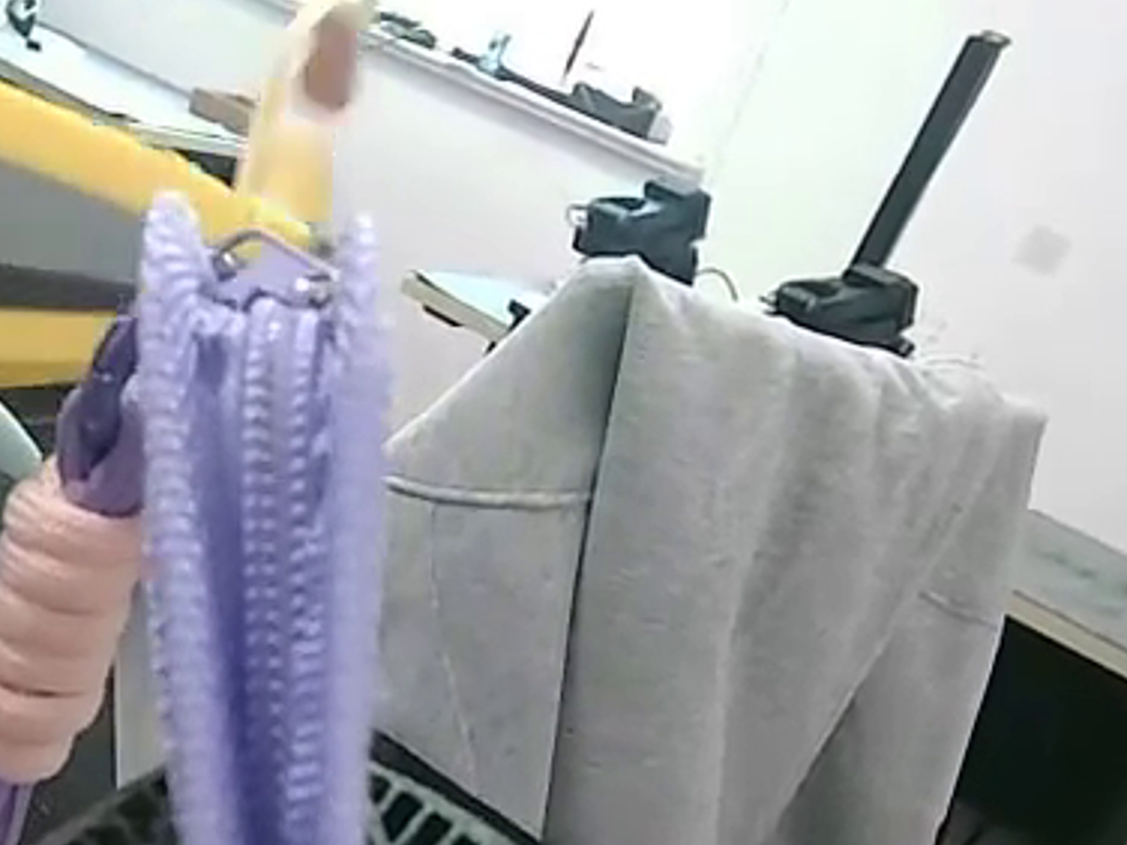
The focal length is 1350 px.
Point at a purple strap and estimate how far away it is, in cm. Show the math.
Pixel: (265, 379)
Endpoints: (166, 737), (367, 737)
Size in the image = 367 - 166 = 201 px
Actual size ≈ 1.6 cm
Distance from the camera = focal length * actual size / size in the image = 1350 * 1.6 / 201 = 10.7 cm
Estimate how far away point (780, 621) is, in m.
0.66
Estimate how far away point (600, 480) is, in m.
0.60
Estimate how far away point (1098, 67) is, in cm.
159.7
